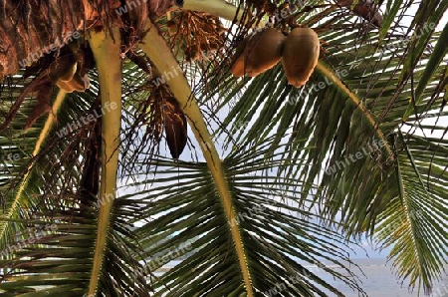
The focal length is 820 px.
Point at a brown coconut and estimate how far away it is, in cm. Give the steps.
Pixel: (300, 55)
Endpoints: (295, 86), (305, 28)
Size in the image = √((305 − 295)² + (86 − 28)²) = 59 px
Real size ≈ 24.3 cm
Distance from the camera = focal length × real size ÷ size in the image = 820 × 24.3 ÷ 59 = 337.7 cm
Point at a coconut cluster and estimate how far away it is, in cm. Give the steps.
Pixel: (279, 50)
Endpoints: (234, 59), (319, 51)
Size in the image = √((319 − 234)² + (59 − 51)²) = 85 px
Real size ≈ 35.5 cm
Distance from the camera = focal length × real size ÷ size in the image = 820 × 35.5 ÷ 85 = 342.5 cm
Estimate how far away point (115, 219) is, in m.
4.031
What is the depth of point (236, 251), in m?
4.154
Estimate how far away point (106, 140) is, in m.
4.058
